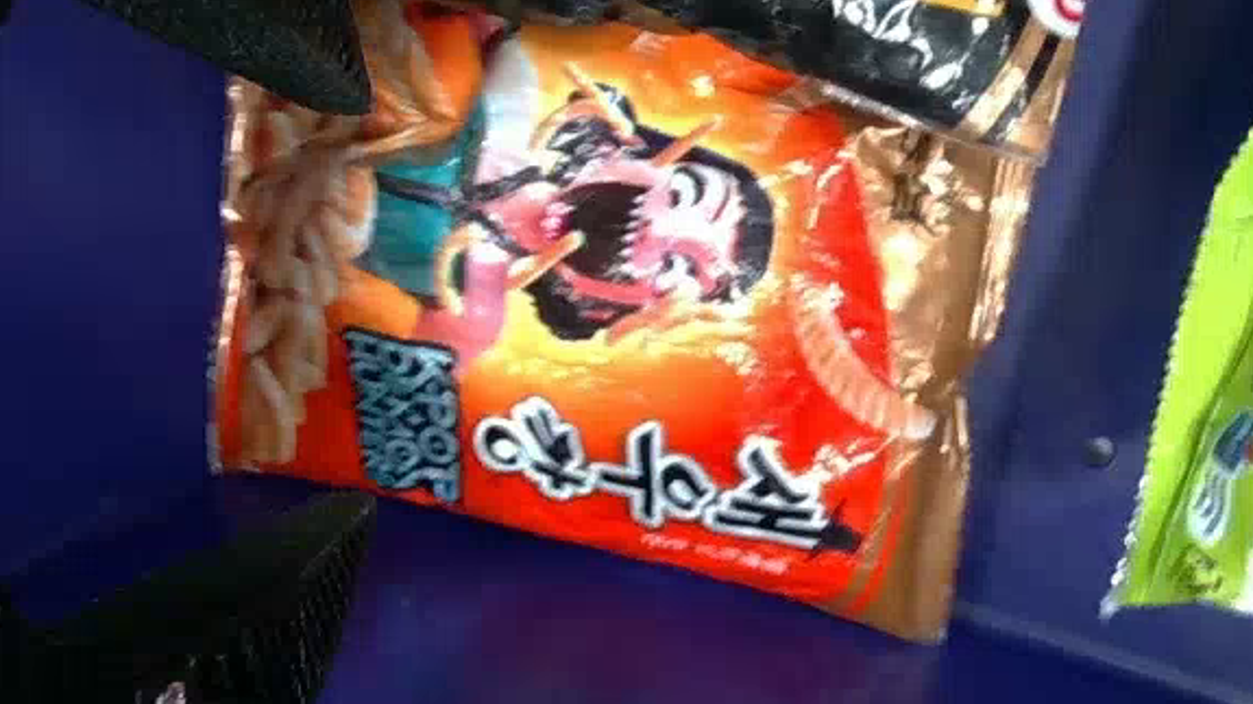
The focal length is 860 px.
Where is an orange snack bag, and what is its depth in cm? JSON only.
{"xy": [615, 299], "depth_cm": 20.4}
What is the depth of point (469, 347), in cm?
21.6
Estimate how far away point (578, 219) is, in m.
0.202
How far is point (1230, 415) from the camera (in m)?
0.173
